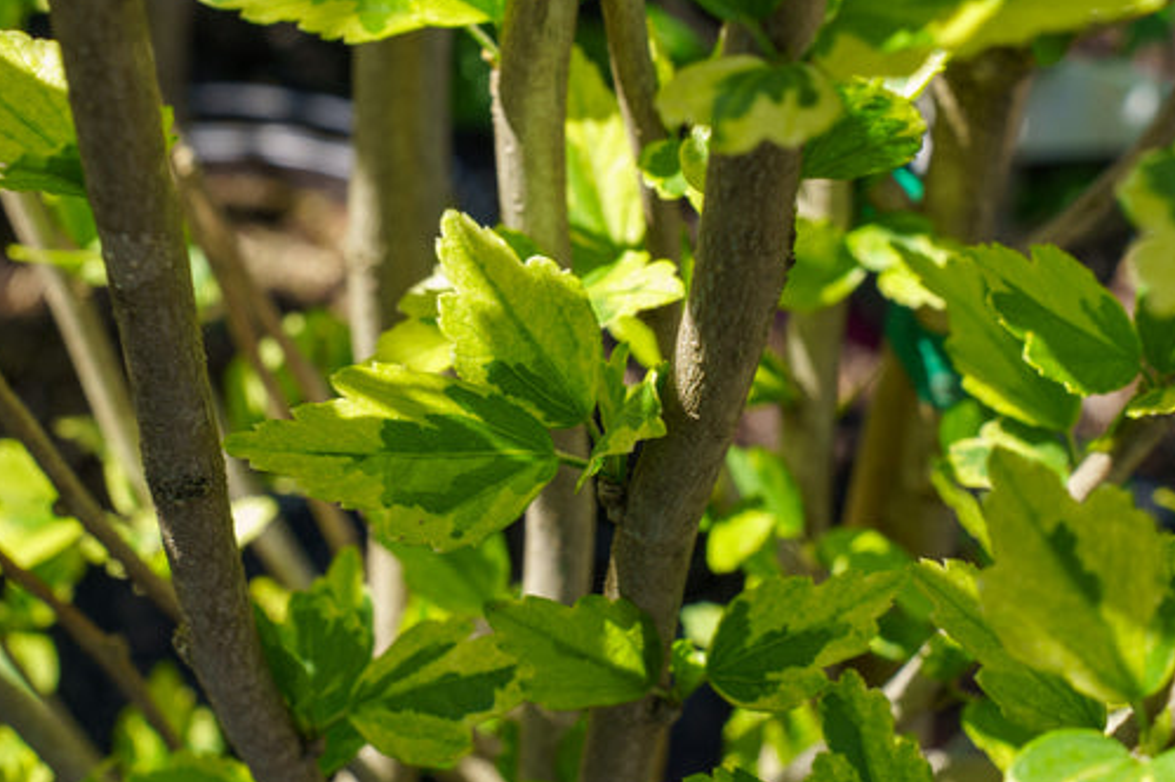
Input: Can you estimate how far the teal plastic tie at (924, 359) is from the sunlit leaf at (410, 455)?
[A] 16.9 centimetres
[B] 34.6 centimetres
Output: A
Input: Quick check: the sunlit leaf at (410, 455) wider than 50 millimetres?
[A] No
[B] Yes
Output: A
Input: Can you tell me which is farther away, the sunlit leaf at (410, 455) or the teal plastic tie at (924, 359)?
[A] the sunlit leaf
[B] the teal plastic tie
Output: B
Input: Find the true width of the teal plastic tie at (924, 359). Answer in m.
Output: 0.010 metres
